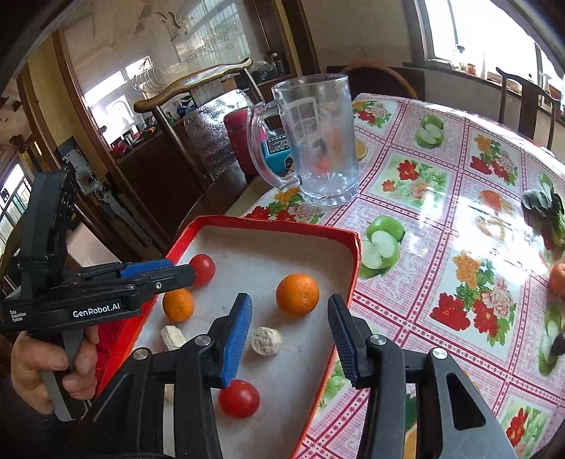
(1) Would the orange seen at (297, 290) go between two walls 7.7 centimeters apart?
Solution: yes
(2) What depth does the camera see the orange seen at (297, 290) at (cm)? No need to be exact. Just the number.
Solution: 16
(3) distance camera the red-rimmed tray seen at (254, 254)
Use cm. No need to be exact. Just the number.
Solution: 23
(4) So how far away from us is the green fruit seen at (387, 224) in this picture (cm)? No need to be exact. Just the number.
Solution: 22
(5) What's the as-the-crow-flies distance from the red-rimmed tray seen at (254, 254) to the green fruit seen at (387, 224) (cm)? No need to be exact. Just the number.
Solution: 15
